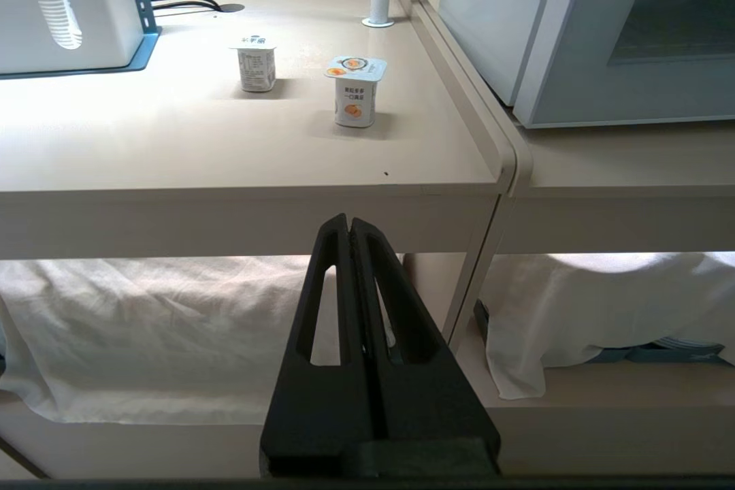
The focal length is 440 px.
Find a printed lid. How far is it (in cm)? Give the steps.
Pixel: (348, 67)
Edges: (328, 65), (385, 71)
Size in pixels = √((385 - 328)² + (71 - 65)²) = 57 px
Real size ≈ 6.3 cm
Distance = focal length × real size / size in pixels = 440 × 6.3 / 57 = 48.6 cm
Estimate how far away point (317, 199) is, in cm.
44.6
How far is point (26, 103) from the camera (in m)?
0.581
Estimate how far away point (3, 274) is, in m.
0.785
